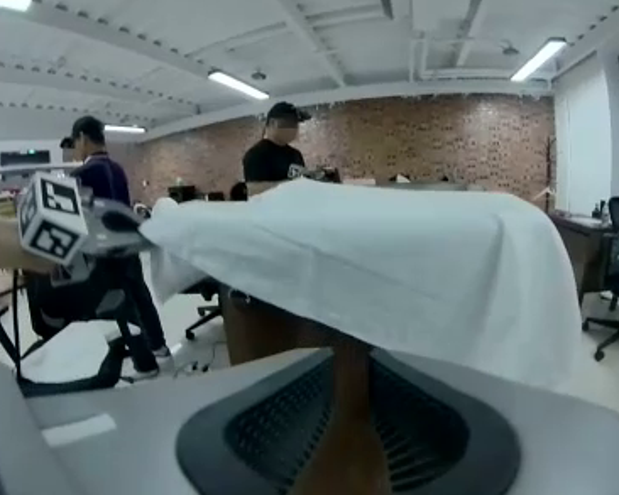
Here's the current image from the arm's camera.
less depth (the point at x=569, y=63 vs the point at x=139, y=93):
The point at x=569, y=63.
depth to the point at x=330, y=157:
406 centimetres.
distance the point at x=362, y=102 to the point at x=374, y=161:
101 centimetres.
spatial distance the point at x=356, y=163 to the point at x=139, y=93:
379 centimetres.
the point at x=362, y=102 distance to camera:
367 centimetres.
the point at x=193, y=93 distance from viewpoint:
386 centimetres.
